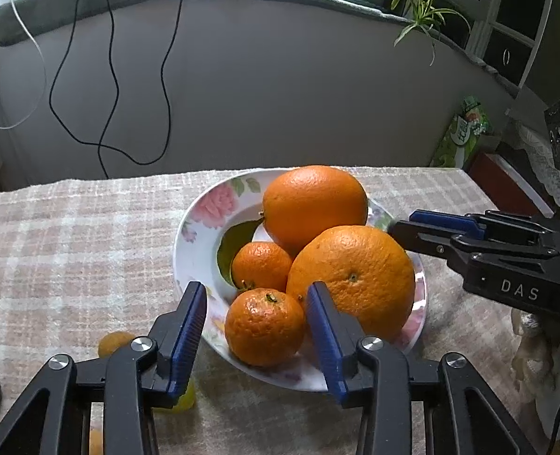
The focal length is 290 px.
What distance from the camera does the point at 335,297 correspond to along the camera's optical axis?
0.136 meters

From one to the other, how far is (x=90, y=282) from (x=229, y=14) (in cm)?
44.7

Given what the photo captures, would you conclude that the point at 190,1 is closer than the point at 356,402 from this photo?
No

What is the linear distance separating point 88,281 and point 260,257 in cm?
12.5

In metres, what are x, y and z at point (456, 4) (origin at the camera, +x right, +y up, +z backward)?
(1.142, 1.345, -1.130)

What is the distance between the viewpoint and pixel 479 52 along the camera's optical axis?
4.520 ft

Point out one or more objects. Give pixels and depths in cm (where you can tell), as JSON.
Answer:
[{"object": "small mandarin", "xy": [261, 265], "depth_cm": 16.7}, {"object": "floral plate", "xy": [197, 231], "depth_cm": 18.7}, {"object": "small orange-yellow fruit", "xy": [112, 342]}, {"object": "checked tablecloth", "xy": [27, 254], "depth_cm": 16.4}]

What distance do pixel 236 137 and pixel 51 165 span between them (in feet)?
1.276

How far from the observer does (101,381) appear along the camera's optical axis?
6.3cm

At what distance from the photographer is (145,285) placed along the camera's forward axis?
0.181m

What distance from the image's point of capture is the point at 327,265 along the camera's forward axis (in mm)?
143

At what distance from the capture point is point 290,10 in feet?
1.328

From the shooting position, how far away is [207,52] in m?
0.416

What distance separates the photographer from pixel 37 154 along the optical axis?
1.314ft

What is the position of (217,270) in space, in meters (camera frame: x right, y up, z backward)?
(-0.040, -0.028, -0.184)

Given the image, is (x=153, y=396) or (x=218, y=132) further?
(x=218, y=132)

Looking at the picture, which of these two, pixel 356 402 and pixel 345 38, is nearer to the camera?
pixel 356 402

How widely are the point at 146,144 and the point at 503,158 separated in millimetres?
1078
